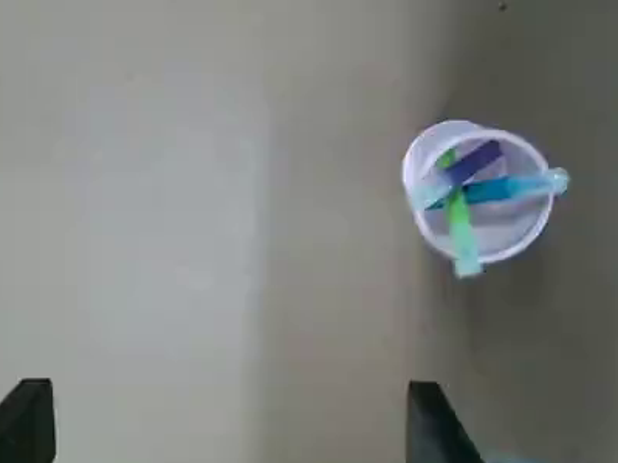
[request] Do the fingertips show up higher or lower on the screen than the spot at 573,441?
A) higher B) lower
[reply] A
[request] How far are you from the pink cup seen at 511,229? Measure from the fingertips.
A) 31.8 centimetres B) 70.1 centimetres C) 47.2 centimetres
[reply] A
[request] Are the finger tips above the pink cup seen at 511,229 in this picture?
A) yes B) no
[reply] B
